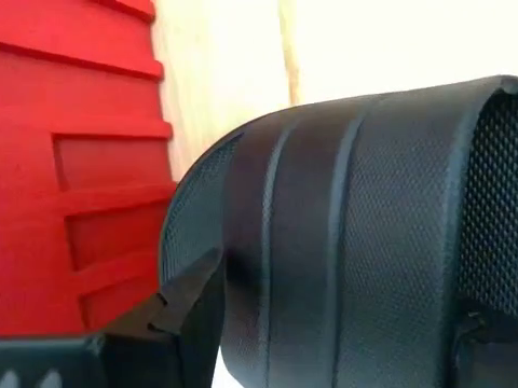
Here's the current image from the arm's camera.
the strap @ column 362, row 225 alignment move from the gripper axis: right: 1 centimeter / up: 2 centimeters
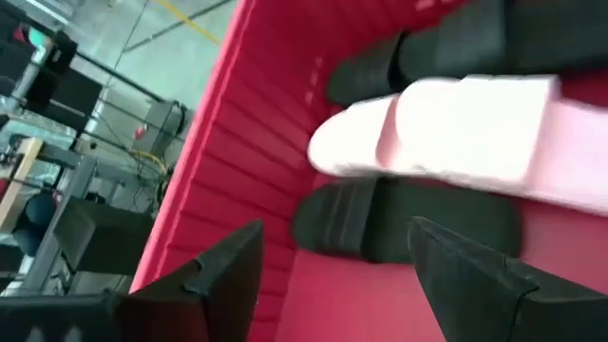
the pink slide @ column 446, row 124 alignment move from the gripper axis: right: 11 centimeters / up: 1 centimeter
